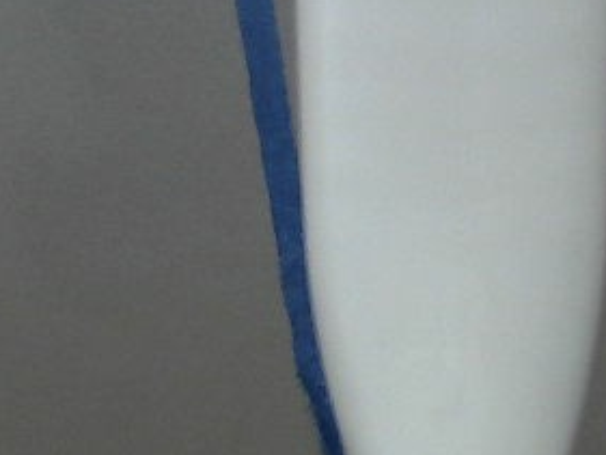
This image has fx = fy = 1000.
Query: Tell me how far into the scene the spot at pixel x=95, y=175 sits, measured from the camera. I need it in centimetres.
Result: 27
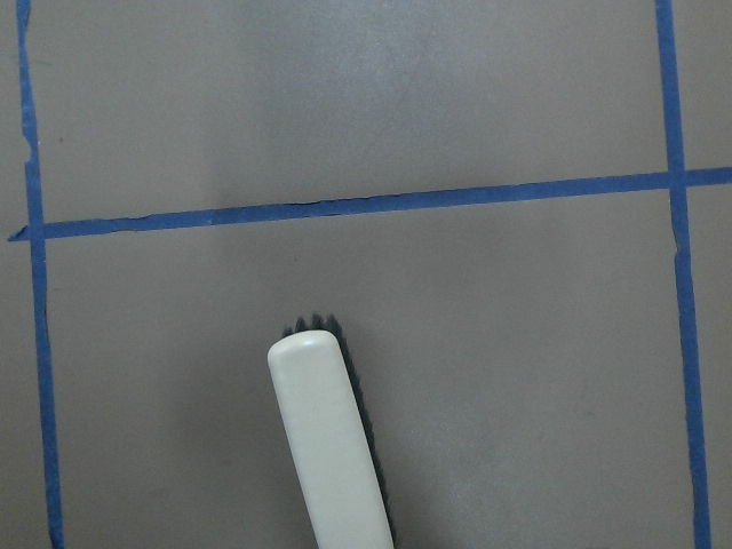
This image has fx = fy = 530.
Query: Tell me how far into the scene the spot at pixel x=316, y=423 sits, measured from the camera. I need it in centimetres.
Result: 27
